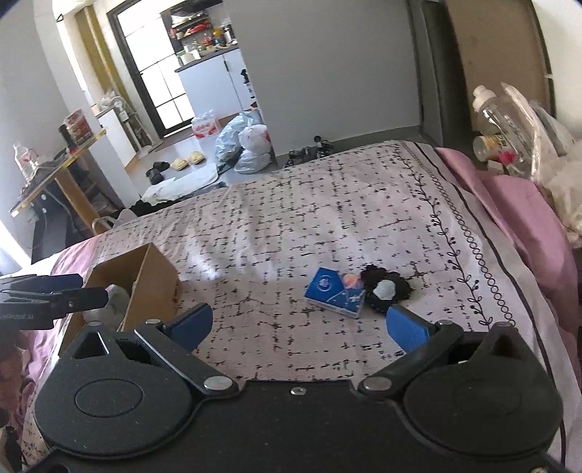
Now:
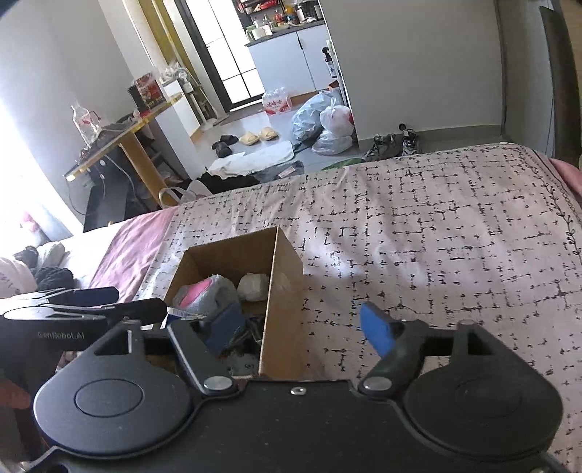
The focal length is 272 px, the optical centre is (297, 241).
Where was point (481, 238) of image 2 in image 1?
[333, 233]
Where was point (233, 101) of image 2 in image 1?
[166, 126]
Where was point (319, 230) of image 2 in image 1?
[198, 243]
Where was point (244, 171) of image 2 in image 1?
[173, 196]
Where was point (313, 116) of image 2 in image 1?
[233, 138]
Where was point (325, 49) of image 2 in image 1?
[243, 71]
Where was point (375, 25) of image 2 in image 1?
[285, 44]
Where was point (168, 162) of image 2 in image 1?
[103, 193]
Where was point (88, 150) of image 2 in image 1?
[28, 187]
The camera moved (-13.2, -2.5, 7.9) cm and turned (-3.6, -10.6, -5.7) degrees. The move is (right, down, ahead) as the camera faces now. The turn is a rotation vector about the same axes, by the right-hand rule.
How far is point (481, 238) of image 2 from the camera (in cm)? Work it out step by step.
In image 1: (333, 233)
Lens distortion: too large to triangulate
Depth by eye ≈ 33.6 cm
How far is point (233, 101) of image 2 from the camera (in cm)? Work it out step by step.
In image 1: (166, 126)
Lens distortion: too large to triangulate
Depth by eye ≈ 295.2 cm
